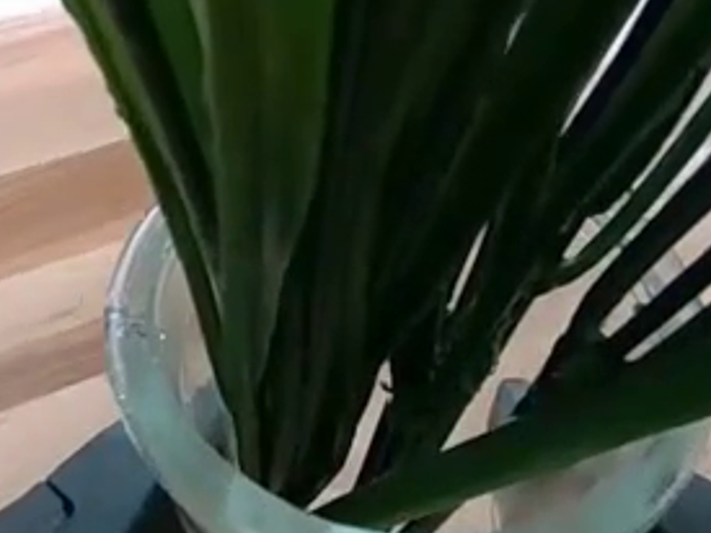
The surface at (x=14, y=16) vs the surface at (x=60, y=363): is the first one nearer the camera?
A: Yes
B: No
B: No
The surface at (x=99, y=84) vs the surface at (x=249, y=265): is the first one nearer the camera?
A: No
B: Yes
A: No
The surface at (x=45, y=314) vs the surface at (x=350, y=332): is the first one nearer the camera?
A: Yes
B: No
B: No
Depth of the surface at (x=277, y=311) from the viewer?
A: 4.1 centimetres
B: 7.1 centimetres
B: 7.1 centimetres
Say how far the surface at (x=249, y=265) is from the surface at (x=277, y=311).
0.6 centimetres.
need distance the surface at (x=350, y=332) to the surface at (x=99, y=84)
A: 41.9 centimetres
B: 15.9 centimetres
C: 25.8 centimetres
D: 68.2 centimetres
C: 25.8 centimetres
